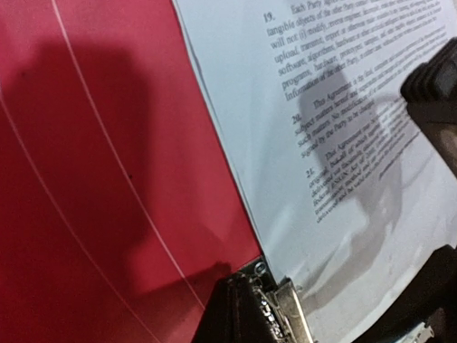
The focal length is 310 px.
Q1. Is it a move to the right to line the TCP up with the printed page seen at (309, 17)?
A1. yes

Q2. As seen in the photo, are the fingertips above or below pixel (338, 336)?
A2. above

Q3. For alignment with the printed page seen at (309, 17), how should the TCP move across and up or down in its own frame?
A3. right: 2.8 cm, then up: 8.0 cm

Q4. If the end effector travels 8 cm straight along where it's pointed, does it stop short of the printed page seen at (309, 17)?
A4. no

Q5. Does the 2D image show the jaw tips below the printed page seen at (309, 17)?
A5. yes

